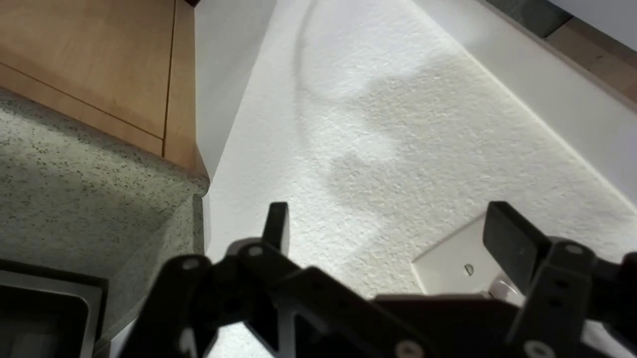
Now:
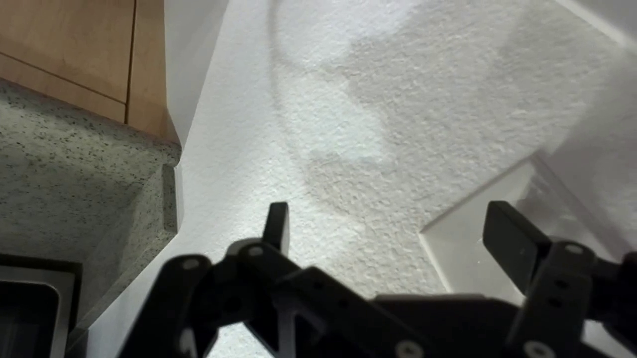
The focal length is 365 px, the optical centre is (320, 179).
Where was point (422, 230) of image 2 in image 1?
[413, 261]
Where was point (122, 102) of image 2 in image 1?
[160, 138]
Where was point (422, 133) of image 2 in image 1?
[416, 186]
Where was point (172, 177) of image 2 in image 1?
[201, 206]
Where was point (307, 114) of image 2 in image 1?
[326, 162]
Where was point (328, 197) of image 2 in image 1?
[341, 231]
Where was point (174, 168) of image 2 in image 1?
[202, 198]
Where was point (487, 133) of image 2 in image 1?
[462, 190]
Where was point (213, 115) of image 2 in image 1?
[241, 154]
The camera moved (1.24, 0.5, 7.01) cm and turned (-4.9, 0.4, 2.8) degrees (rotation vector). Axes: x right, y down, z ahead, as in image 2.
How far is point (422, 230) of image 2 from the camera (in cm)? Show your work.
Match in image 1: (413, 261)
Lens distortion: small
Corrected for the turn = (413, 261) rotated by (4.9, -0.4, -2.8) degrees = (412, 224)
Disparity in x = 412 - 422 = -10 px
Pixels from centre = 412 - 320 = 92 px
Depth = (focal length × move right - pixels from centre × move ahead) / disparity = (365 × 1.24 - 92 × 7.01) / (-10) = (452.6 - 644.92) / (-10) = -192.32 / (-10) = 19.2 cm
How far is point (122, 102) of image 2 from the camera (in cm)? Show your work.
Match in image 1: (160, 138)
Lens distortion: small
Corrected for the turn = (160, 138) rotated by (4.9, -0.4, -2.8) degrees = (152, 114)
Disparity in x = 152 - 122 = 30 px
Pixels from centre = 152 - 320 = -168 px
Depth = (focal length × move right - pixels from centre × move ahead) / disparity = (365 × 1.24 - (-168) × 7.01) / 30 = (452.6 - (-1177.68)) / 30 = 1630.28 / 30 = 54.3 cm
